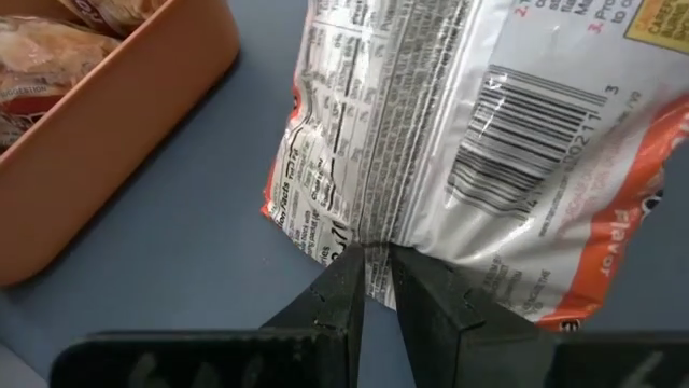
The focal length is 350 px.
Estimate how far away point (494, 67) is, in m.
0.08
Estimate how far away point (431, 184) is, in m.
0.09
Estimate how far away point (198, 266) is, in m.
0.14
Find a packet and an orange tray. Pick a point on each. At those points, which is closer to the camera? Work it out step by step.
Packet: pixel (489, 124), depth: about 8.0 cm
Orange tray: pixel (78, 154), depth: about 14.2 cm
Compare the depths: 8.0 < 14.2
Closer: packet
